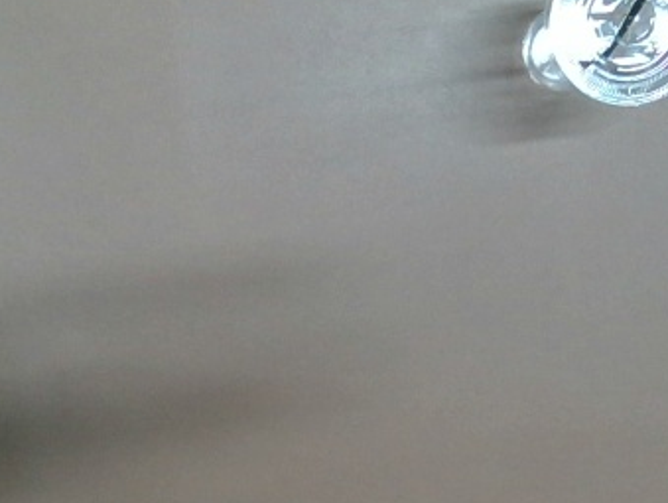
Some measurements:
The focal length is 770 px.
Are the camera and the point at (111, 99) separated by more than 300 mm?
Yes
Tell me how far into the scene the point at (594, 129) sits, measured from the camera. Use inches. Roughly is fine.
24 in
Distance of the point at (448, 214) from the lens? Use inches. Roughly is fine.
24 in
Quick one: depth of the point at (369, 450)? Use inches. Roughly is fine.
25 in
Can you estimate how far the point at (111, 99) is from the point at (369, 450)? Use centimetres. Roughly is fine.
35 cm
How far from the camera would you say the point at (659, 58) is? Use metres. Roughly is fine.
0.47 m
